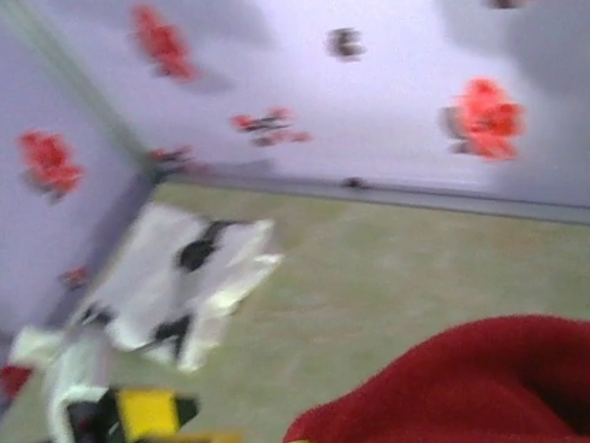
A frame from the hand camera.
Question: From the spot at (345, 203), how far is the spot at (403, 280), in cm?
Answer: 15.9 cm

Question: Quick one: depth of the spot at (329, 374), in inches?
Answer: 24.1 in

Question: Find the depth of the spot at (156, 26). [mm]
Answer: 713 mm

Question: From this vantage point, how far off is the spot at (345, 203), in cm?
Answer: 76.5 cm

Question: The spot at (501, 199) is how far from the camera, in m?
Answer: 0.667 m

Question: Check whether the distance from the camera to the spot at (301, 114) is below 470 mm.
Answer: No

